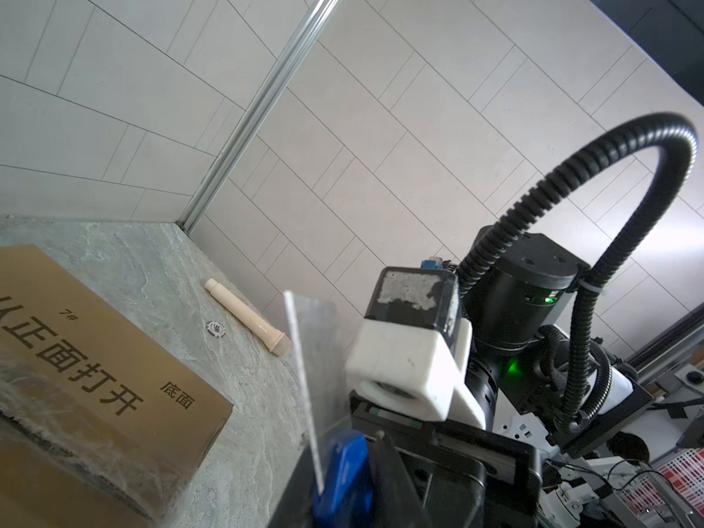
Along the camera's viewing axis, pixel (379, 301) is 12.0 cm out.
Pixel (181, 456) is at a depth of 20.2 cm.
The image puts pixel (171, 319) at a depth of 53.9 cm.
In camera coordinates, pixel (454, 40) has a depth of 66.4 cm.
